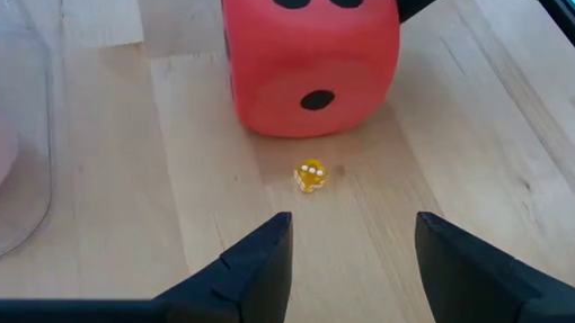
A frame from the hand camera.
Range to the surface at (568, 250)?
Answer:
20.5 centimeters
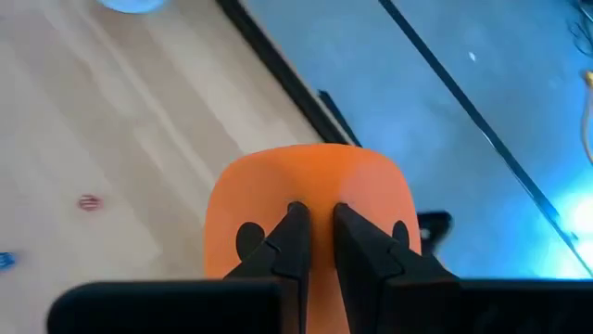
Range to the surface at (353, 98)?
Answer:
151.9 centimeters
